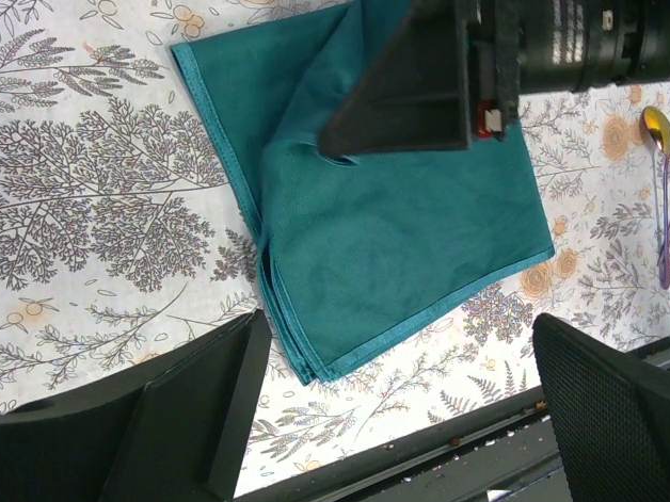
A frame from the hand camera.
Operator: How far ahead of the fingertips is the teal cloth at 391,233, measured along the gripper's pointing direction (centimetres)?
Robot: 15.3
